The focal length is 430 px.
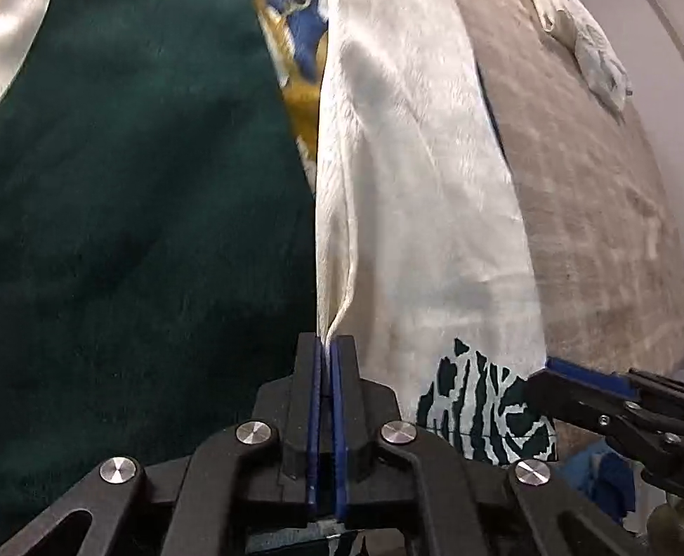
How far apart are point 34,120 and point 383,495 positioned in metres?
0.136

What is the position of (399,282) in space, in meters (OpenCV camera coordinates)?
(0.022, 0.002, 0.160)

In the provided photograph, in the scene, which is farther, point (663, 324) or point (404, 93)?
point (663, 324)

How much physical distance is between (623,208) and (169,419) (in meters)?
0.419

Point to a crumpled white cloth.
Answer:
(566, 5)

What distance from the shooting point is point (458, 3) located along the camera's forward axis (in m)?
0.269

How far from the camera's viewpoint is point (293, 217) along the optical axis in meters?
0.143

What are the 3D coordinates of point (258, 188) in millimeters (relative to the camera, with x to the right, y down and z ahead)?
(-27, -30, 139)

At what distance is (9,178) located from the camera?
95mm

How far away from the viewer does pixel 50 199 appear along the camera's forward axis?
10.1cm

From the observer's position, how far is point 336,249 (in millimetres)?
143

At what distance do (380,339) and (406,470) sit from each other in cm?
7.4

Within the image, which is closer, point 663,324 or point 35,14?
point 35,14

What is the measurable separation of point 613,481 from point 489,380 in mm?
900

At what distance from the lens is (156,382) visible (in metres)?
0.108

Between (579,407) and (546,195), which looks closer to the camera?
(579,407)

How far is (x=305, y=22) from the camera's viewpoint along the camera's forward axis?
173 mm

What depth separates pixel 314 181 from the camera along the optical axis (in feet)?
0.501
